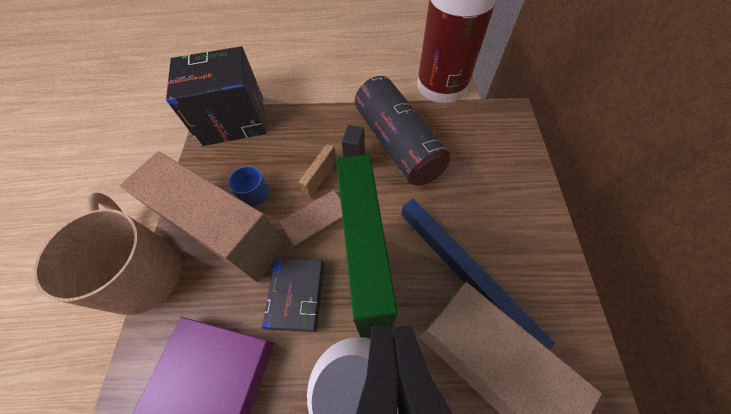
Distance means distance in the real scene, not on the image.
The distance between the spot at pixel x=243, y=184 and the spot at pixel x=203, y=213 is 99 millimeters.
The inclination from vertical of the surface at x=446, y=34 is 0 deg.
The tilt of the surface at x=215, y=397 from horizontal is 0 deg.
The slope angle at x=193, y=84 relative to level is 0 deg.
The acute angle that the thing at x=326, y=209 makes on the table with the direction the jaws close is 35 deg.
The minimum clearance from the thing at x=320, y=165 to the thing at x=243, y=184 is 39 millimeters.
